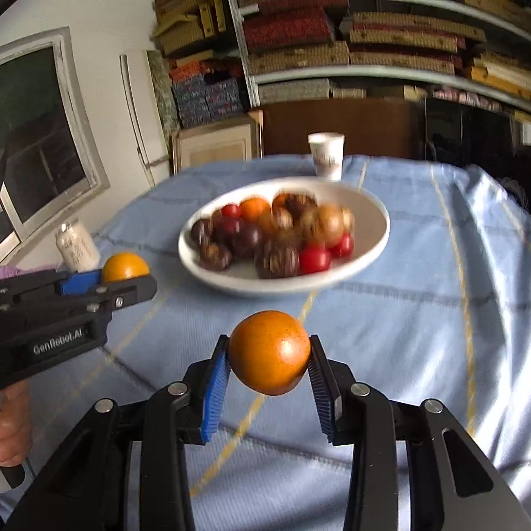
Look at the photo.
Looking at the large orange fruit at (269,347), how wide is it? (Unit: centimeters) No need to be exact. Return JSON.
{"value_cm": 4}
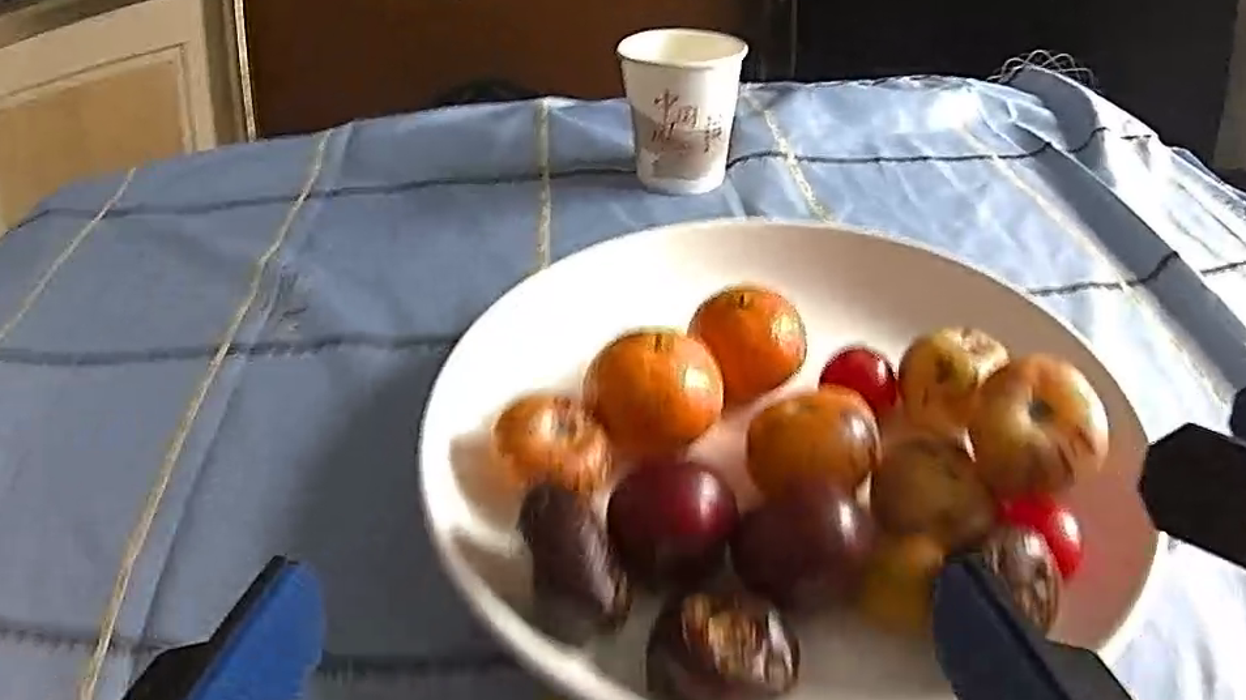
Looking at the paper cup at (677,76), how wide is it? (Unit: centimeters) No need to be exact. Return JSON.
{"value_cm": 6}
